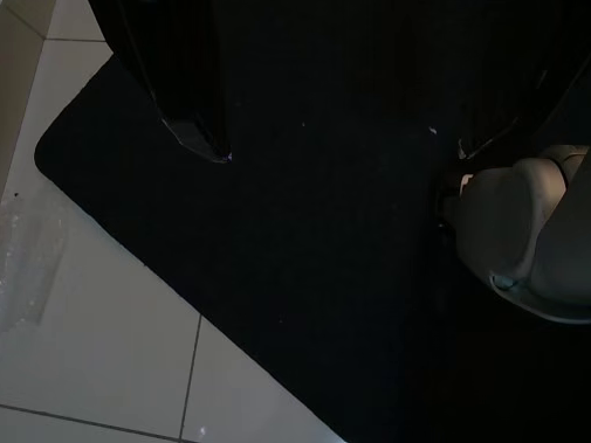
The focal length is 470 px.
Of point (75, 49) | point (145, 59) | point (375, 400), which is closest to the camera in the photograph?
point (145, 59)

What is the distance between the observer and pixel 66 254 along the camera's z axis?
2.284 feet

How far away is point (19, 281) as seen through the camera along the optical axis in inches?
27.34

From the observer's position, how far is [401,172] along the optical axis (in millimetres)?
637

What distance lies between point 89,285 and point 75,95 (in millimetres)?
312

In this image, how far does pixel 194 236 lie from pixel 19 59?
41.6 centimetres

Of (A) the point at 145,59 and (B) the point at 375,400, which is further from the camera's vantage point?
(B) the point at 375,400

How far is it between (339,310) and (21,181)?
535mm

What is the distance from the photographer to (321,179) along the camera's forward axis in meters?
0.656

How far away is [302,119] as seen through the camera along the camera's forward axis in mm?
675

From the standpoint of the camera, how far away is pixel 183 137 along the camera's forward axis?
0.311ft

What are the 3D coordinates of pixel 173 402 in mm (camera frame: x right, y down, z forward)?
(-168, 251, 645)

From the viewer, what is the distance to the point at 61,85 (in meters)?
0.759

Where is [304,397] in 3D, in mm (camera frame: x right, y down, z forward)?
(13, 234, 616)

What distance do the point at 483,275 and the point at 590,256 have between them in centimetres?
12.7

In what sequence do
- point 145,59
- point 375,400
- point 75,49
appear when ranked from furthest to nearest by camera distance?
point 75,49, point 375,400, point 145,59

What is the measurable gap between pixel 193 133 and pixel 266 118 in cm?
61.0

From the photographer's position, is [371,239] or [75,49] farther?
[75,49]

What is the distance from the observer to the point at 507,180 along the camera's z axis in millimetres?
319

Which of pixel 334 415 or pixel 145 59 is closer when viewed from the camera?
pixel 145 59

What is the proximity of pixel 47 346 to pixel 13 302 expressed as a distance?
0.280 ft

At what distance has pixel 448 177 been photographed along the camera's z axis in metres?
0.617

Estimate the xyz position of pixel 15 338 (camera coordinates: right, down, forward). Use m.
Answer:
(-0.409, 0.171, 0.685)
